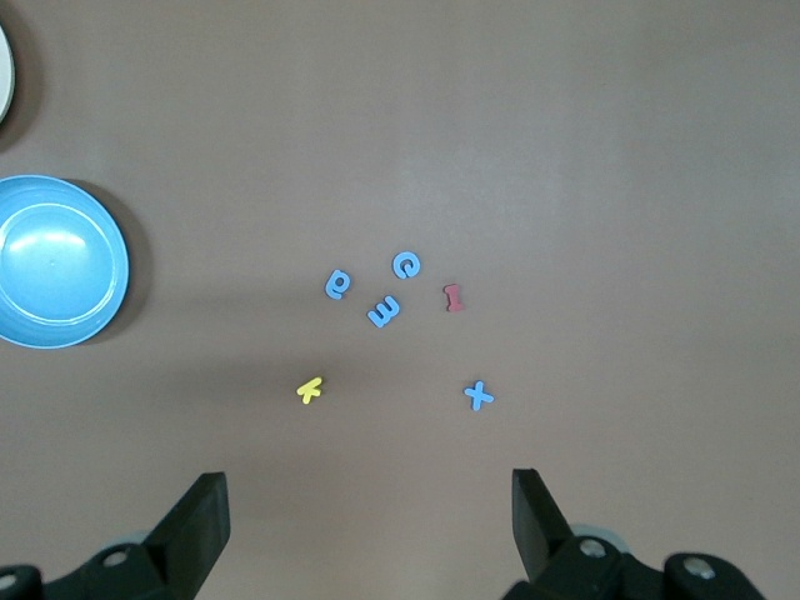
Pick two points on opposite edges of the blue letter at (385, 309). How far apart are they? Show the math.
True span ~ 3.6 cm
Edge pixels: (373, 321), (395, 301)
Span in the image = sqrt((395 - 373)**2 + (321 - 301)**2) = 30 px
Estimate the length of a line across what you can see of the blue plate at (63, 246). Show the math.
True span ~ 19.0 cm
Edge pixels: (64, 181), (64, 346)
Span in the image = 346 - 181 = 165 px
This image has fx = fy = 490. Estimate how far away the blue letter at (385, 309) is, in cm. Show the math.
Depth = focal length * true span / span in the image = 490 * 3.6 / 30 = 58.8 cm
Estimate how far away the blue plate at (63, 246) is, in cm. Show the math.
Depth = focal length * true span / span in the image = 490 * 19.0 / 165 = 56.4 cm
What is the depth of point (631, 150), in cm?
57.3
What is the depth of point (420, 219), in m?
0.577
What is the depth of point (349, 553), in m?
0.632
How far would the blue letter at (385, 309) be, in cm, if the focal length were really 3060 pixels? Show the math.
Depth = focal length * true span / span in the image = 3060 * 3.6 / 30 = 367.2 cm
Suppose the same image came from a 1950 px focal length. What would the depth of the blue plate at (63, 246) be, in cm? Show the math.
Depth = focal length * true span / span in the image = 1950 * 19.0 / 165 = 224.5 cm
